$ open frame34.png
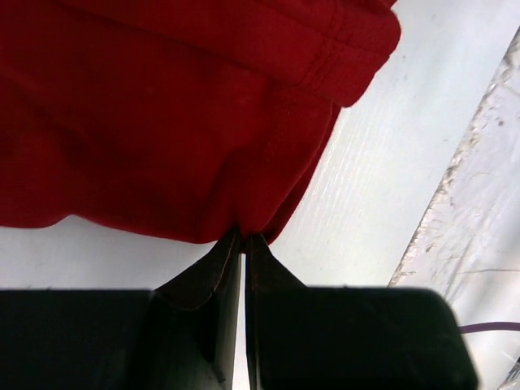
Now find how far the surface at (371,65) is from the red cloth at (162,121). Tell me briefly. Around 9 centimeters, point to point.
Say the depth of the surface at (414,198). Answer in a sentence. The camera is 23 centimeters from the surface at (414,198).
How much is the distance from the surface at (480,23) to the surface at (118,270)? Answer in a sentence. It's about 24 centimeters.
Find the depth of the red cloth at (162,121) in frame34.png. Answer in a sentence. It's roughly 12 centimeters from the lens.
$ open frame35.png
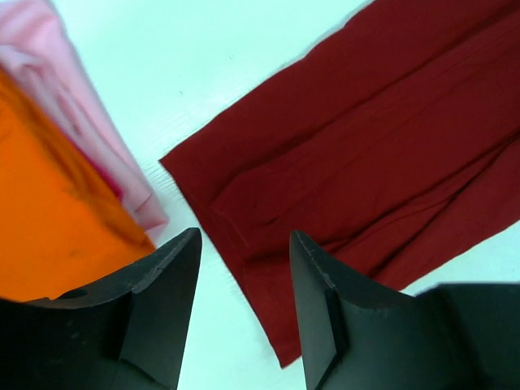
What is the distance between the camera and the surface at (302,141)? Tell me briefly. Depth: 26 centimeters.
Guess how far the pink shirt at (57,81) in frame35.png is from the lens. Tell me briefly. 25 centimeters.
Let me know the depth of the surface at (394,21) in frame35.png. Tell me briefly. About 25 centimeters from the camera.
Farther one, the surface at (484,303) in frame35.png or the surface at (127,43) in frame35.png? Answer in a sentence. I think the surface at (127,43) in frame35.png.
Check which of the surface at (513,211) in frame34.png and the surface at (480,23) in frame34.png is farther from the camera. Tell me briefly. Farther: the surface at (513,211) in frame34.png
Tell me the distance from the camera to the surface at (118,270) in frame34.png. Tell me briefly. 15 centimeters, roughly.
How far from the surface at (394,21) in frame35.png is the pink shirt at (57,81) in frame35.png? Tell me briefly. 27 centimeters
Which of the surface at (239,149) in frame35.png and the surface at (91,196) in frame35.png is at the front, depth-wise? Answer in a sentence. The surface at (91,196) in frame35.png is closer to the camera.
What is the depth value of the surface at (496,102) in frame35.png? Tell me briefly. 27 centimeters, roughly.
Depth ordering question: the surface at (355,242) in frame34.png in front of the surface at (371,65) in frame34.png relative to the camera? no
